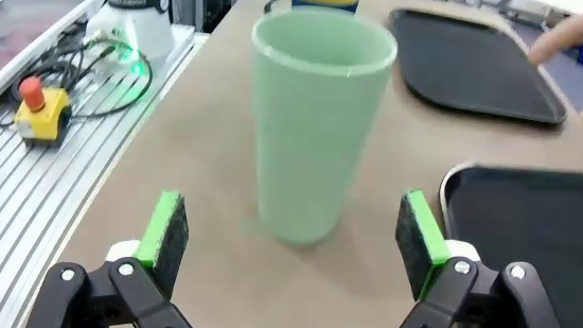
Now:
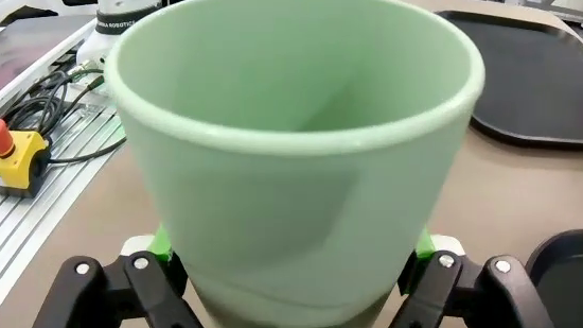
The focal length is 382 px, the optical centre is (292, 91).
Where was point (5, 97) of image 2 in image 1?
[22, 61]
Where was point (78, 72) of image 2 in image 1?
[91, 42]
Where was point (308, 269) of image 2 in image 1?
[342, 115]
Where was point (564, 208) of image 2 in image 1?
[479, 152]
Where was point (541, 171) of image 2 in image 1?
[465, 128]
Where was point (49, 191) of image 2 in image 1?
[72, 142]
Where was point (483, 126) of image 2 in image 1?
[425, 95]
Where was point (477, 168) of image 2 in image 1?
[418, 122]
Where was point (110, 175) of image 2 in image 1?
[159, 117]
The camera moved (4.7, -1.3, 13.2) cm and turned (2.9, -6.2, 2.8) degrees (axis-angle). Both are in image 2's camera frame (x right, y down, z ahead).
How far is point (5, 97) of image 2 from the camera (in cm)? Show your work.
Match in image 1: (22, 61)
Lens distortion: too large to triangulate
Depth by eye ≈ 55.4 cm
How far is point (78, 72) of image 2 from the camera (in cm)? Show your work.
Match in image 1: (91, 42)
Lens distortion: too large to triangulate
Depth by eye ≈ 59.0 cm
